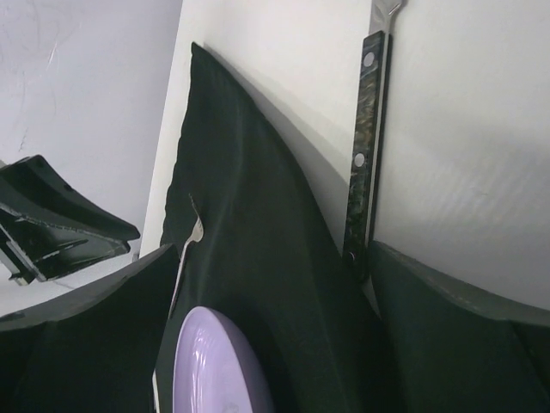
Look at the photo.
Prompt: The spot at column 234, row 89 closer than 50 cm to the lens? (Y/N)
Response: Y

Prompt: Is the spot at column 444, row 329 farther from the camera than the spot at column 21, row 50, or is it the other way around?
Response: The spot at column 21, row 50 is further.

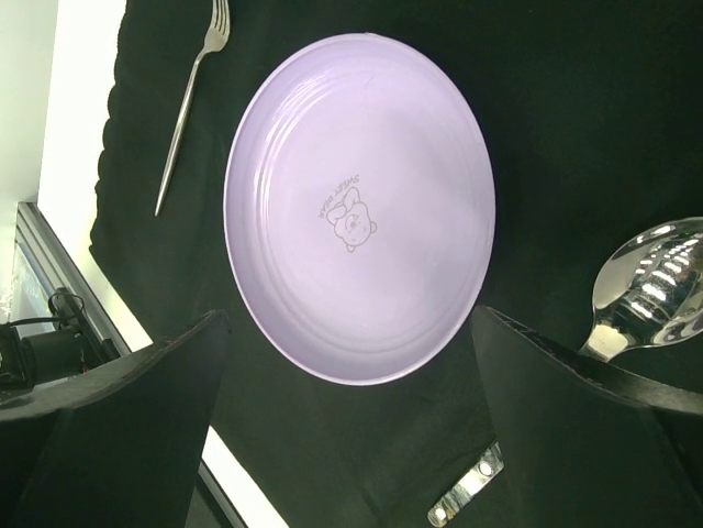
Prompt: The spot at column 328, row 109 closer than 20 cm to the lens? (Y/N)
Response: N

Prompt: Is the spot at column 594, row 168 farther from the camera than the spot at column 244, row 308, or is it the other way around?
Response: The spot at column 244, row 308 is further.

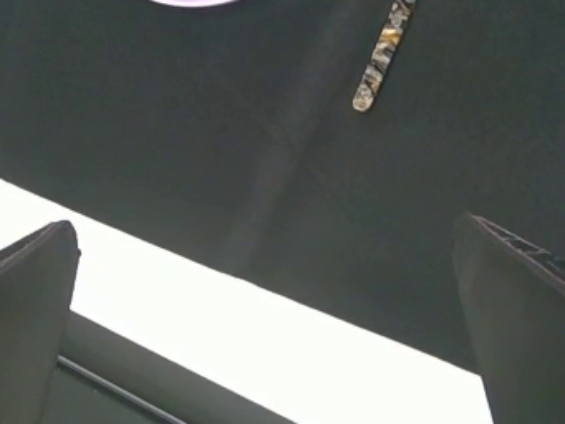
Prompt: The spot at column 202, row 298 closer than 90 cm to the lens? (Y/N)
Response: Y

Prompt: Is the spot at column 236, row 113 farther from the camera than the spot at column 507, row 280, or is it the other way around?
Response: The spot at column 236, row 113 is further.

